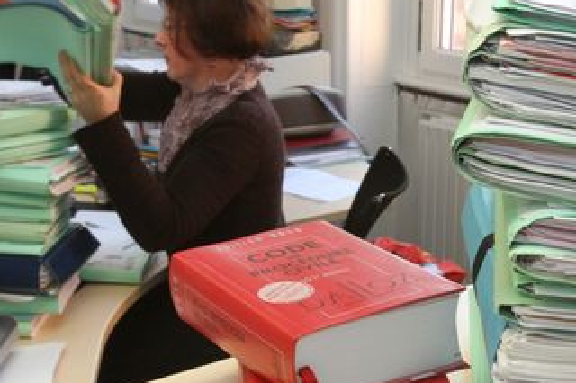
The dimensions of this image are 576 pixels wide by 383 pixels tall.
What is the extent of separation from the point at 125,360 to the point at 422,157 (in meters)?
1.58

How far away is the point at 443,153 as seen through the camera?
340cm

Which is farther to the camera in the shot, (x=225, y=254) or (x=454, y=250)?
(x=454, y=250)

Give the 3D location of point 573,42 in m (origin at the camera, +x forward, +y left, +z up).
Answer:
(0.82, -0.22, 0.11)

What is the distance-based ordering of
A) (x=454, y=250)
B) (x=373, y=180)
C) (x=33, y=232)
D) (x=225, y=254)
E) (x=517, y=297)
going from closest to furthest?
1. (x=517, y=297)
2. (x=225, y=254)
3. (x=33, y=232)
4. (x=373, y=180)
5. (x=454, y=250)

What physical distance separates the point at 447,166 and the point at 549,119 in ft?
8.36

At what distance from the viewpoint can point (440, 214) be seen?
3440 millimetres

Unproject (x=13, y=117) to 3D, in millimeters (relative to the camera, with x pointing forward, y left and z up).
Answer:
(1843, 464, 125)

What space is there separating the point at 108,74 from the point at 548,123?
122 cm

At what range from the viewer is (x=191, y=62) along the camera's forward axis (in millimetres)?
2270

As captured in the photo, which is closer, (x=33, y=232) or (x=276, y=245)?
(x=276, y=245)

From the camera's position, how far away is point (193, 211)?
80.6 inches

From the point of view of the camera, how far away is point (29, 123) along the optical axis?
1881 millimetres

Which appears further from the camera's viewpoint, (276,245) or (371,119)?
(371,119)

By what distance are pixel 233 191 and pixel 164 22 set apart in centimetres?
43

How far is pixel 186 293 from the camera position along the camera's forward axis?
1020mm

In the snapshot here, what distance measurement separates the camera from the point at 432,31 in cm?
352

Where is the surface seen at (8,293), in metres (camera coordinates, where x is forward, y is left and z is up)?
(1.82, 0.47, -0.17)

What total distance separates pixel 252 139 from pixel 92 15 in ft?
1.57

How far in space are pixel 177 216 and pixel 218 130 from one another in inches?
8.3

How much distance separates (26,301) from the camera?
1.81m

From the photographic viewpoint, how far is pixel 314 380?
2.85 ft

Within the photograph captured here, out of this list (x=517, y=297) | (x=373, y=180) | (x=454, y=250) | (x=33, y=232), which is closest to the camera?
(x=517, y=297)
